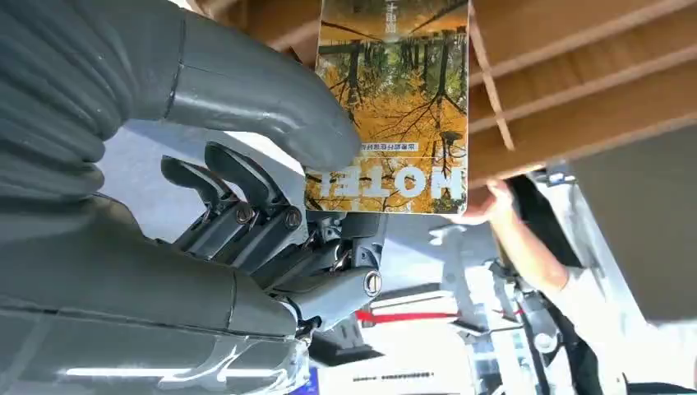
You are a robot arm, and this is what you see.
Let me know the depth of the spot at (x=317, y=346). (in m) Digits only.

1.30

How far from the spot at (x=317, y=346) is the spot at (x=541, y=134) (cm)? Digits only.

125

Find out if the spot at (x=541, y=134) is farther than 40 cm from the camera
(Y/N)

N.

